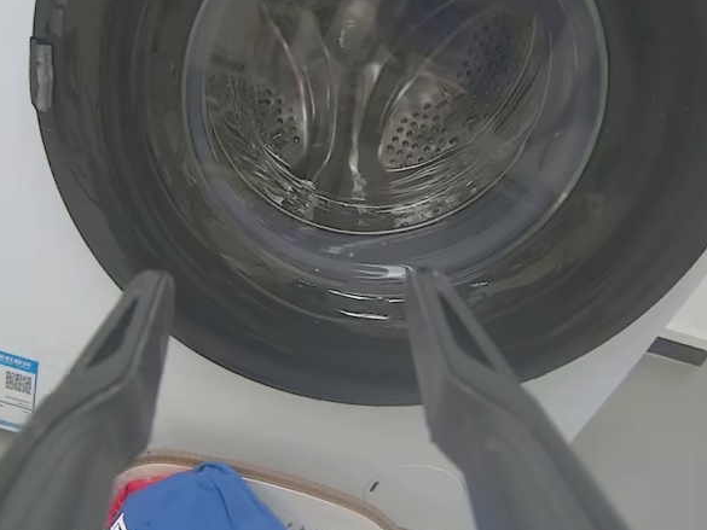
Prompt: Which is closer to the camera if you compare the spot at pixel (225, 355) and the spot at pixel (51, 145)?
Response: the spot at pixel (51, 145)

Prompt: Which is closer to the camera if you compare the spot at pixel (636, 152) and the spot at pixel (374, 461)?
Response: the spot at pixel (636, 152)

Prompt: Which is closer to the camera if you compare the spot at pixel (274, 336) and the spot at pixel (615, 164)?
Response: the spot at pixel (615, 164)

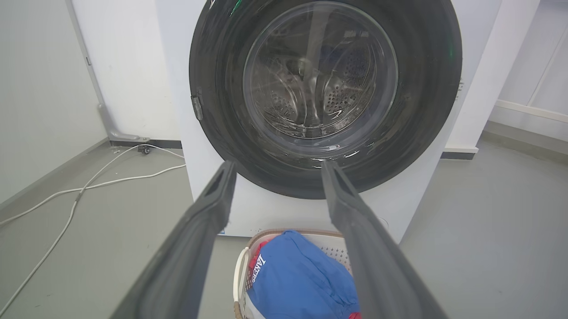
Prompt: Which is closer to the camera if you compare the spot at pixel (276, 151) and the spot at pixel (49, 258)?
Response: the spot at pixel (276, 151)

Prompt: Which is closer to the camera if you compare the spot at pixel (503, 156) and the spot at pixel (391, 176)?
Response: the spot at pixel (391, 176)

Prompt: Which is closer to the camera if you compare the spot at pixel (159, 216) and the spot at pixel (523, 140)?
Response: the spot at pixel (159, 216)

